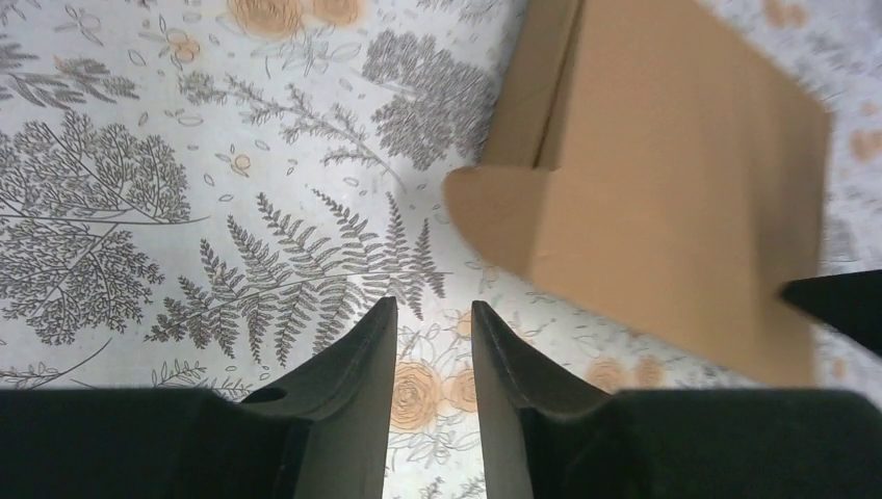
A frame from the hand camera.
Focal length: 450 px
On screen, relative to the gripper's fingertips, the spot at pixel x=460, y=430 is lower.
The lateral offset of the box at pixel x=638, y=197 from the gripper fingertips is 112 mm right.
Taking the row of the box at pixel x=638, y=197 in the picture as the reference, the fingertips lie below it.
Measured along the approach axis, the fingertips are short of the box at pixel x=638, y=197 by 106 mm.
